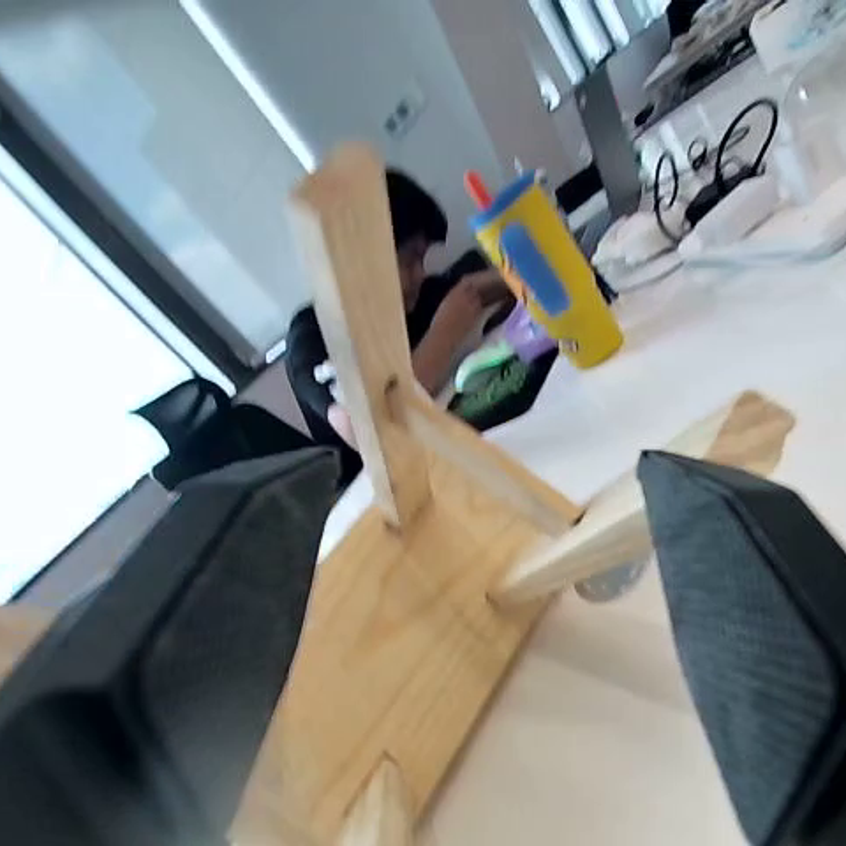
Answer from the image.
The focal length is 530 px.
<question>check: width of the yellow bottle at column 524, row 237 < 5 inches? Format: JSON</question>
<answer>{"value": true}</answer>
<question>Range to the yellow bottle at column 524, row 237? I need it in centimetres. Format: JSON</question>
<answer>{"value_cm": 53.6}</answer>
